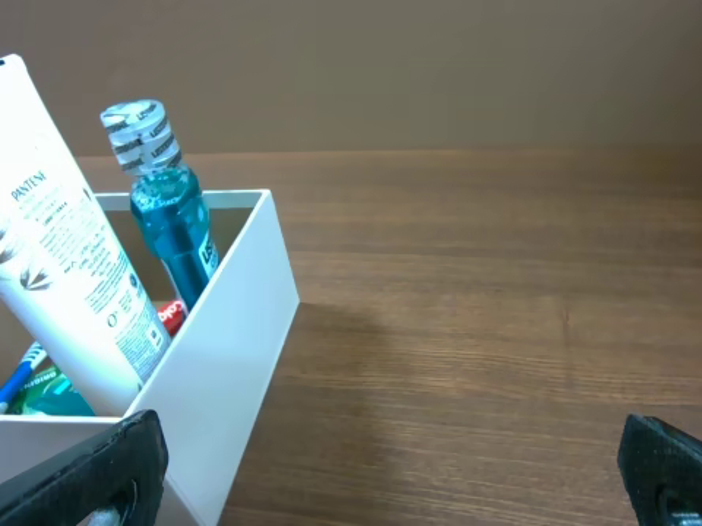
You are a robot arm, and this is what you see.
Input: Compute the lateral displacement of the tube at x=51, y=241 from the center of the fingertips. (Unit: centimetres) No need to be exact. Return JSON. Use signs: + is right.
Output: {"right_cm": -14}
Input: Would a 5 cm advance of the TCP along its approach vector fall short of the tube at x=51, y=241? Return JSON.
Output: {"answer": true}
